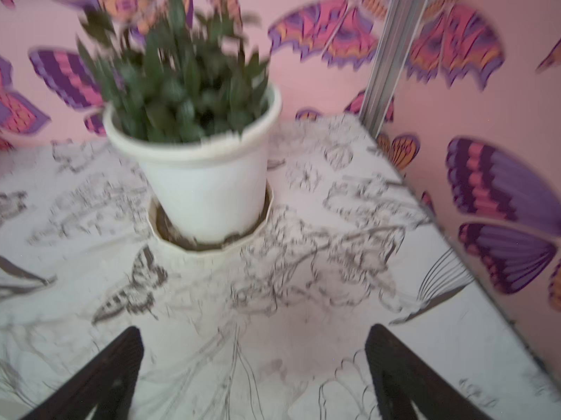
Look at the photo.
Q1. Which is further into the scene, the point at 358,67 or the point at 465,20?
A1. The point at 358,67.

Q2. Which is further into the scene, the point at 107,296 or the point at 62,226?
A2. The point at 62,226.

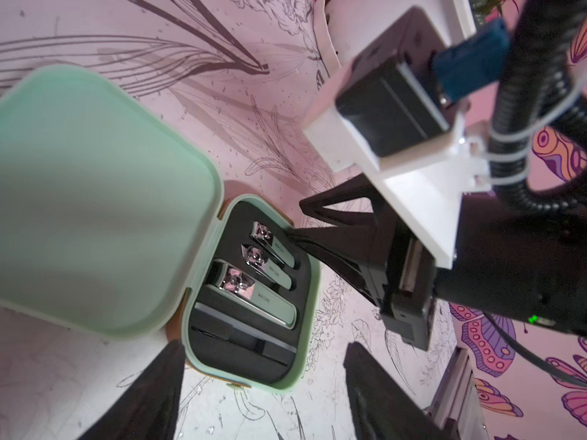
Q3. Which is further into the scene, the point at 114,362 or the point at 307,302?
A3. The point at 307,302.

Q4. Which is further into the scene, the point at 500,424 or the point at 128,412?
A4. The point at 500,424.

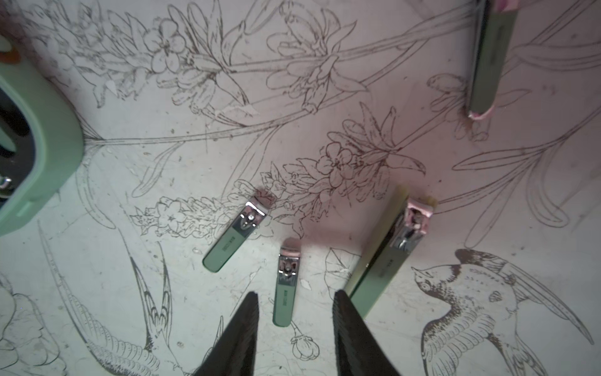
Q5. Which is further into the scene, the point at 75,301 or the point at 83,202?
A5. The point at 75,301.

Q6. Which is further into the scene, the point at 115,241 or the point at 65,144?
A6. The point at 115,241.

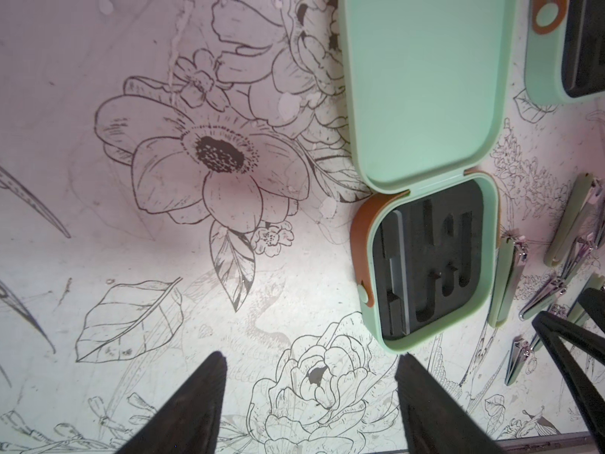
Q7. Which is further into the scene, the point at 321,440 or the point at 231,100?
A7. The point at 321,440.

